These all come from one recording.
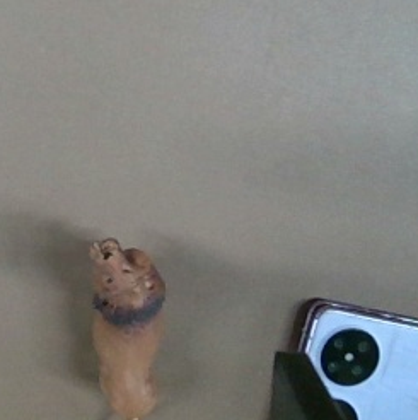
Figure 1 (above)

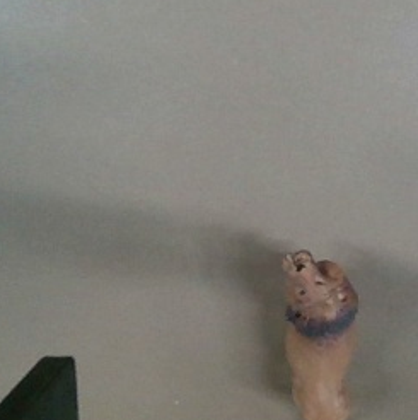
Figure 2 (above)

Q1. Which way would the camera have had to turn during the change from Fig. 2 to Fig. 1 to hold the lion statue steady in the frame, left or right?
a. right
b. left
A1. b.

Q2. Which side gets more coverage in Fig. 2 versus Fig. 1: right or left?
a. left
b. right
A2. a.

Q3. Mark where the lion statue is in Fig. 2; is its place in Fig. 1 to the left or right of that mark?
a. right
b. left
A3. b.

